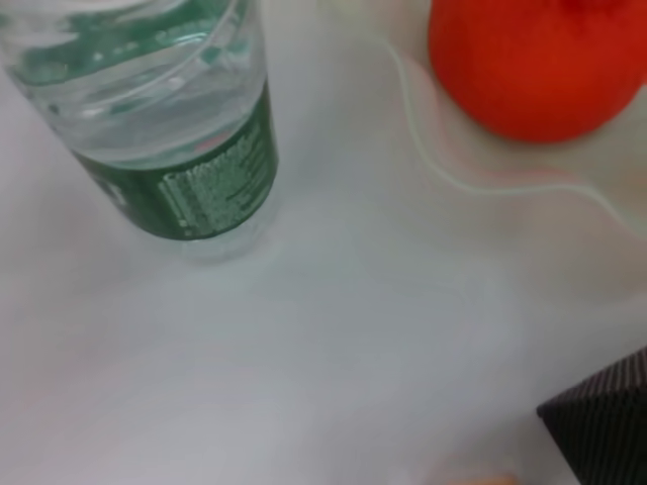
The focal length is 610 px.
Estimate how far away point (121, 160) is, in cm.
15.4
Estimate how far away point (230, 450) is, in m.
0.212
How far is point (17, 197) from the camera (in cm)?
24.1
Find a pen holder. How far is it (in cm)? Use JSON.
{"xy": [608, 413], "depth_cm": 16.7}
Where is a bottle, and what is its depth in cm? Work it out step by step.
Pixel: (183, 151)
Endpoints: (43, 120), (270, 120)
Apparent span = 270 − 43 = 227 px
Actual span ≈ 6.1 cm
Distance from the camera = focal length × actual span ÷ apparent span = 610 × 6.1 ÷ 227 = 16.4 cm
